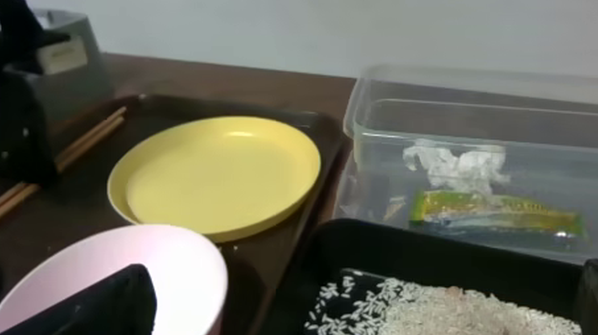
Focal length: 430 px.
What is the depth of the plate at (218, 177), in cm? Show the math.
Physical span ≈ 18.0 cm
Edges: (110, 179), (316, 179)
Span in the image = 316 - 110 = 206 px
Depth = focal length × physical span / span in the image = 430 × 18.0 / 206 = 37.6 cm
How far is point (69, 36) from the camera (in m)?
0.349
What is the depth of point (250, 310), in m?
0.280
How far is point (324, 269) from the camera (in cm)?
30.4
